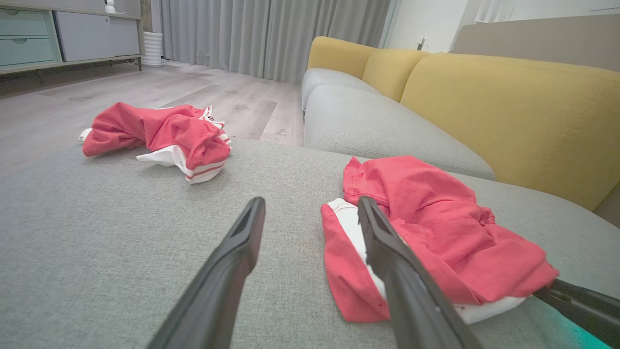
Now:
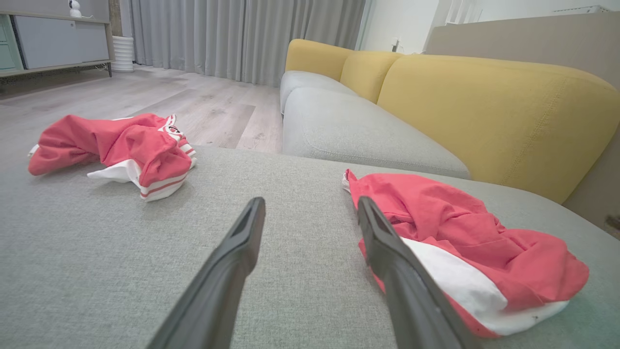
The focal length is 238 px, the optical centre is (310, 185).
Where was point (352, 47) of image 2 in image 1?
[376, 45]
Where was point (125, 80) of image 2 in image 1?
[154, 74]
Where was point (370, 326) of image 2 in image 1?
hidden
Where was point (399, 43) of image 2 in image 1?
[425, 41]
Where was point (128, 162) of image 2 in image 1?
[173, 147]
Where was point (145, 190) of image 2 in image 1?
[190, 173]
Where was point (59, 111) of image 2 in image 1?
[94, 102]
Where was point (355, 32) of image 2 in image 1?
[379, 30]
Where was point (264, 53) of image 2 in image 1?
[287, 50]
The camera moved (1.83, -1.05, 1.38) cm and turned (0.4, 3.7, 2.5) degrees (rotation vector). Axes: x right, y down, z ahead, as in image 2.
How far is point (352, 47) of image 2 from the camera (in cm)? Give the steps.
In image 1: (376, 45)
Lens distortion: small
Without the rotation = (376, 45) rotated by (-0.4, -3.7, -2.5) degrees = (354, 47)
Parallax in x = 354 − 352 = 2 px, too small to triangulate
Depth ≈ 340.6 cm
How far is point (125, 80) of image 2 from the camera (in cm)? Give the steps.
In image 1: (154, 74)
Lens distortion: too large to triangulate
Depth ≈ 227.4 cm
